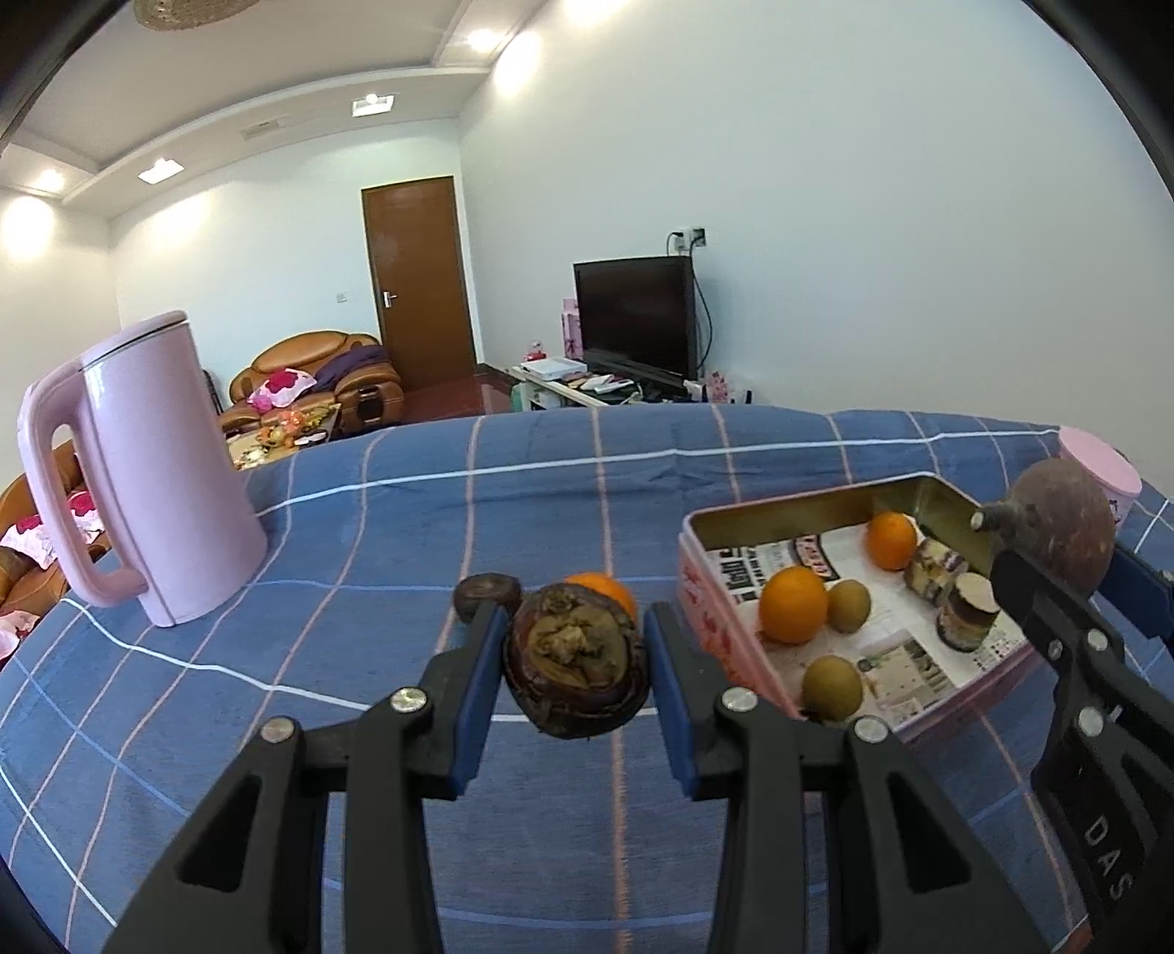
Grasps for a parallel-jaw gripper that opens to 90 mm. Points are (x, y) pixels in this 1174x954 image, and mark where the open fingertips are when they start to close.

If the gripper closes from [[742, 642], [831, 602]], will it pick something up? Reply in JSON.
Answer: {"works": false, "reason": "blocked"}

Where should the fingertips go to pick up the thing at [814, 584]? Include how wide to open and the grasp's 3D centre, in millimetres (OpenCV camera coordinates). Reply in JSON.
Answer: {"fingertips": [[735, 614], [840, 626]], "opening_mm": 56, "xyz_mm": [107, 59, 200]}

